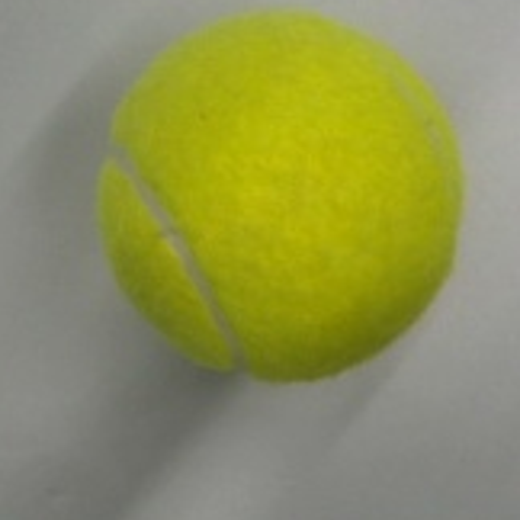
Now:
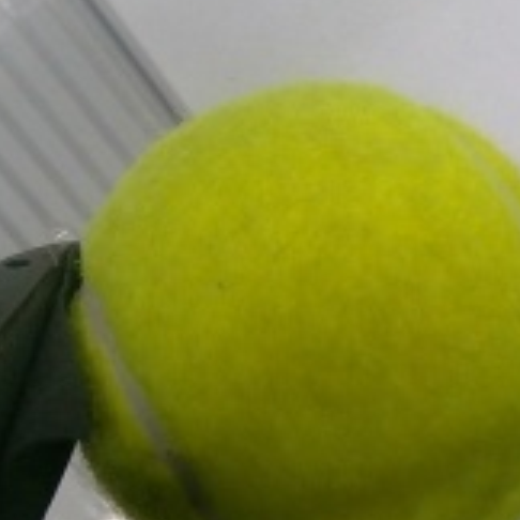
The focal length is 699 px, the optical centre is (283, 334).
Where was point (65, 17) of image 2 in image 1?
out of view
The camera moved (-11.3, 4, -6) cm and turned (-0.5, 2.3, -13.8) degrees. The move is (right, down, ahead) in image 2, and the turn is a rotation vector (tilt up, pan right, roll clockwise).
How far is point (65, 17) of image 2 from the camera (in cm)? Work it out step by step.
Same point in image 1: out of view, so can't triangulate
Depth ≈ 19.5 cm
